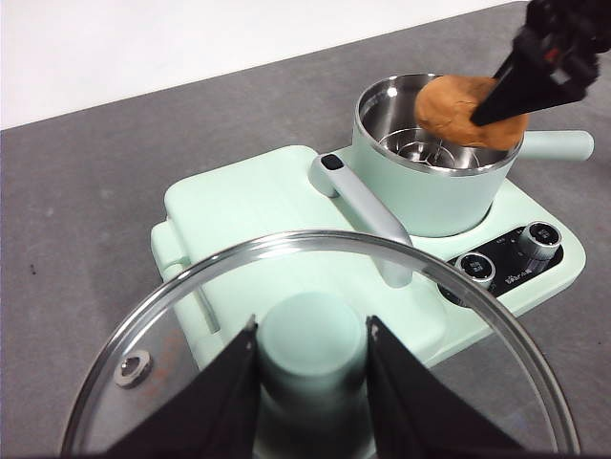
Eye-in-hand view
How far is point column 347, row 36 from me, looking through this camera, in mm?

799 mm

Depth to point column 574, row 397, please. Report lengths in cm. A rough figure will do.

38 cm

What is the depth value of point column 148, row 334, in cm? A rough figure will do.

17 cm

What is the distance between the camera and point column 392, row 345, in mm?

101 mm

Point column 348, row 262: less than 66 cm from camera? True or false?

true

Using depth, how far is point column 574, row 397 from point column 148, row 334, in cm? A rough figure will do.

38 cm

